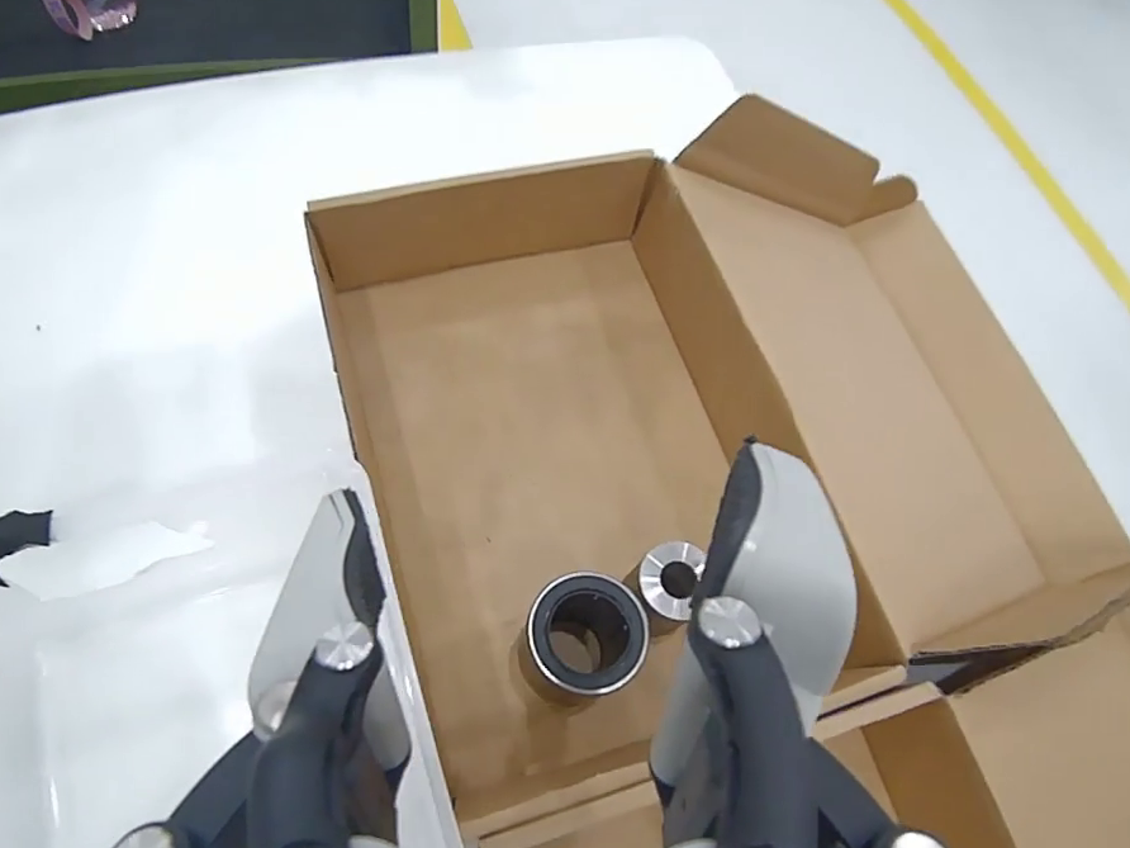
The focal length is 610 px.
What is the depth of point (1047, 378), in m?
1.207
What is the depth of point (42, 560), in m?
0.229
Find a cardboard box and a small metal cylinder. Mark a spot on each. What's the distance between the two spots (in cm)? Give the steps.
Cardboard box: at (560, 353), depth ≈ 37.2 cm
Small metal cylinder: at (583, 645), depth ≈ 30.1 cm
Offset across the image ≈ 16.2 cm
Depth offset = 37.2 − 30.1 = 7.1 cm
Distance = √(offset across the image² + depth offset²) = √(16.2² + 7.1²) = 17.7 cm
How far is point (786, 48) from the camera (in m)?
1.492
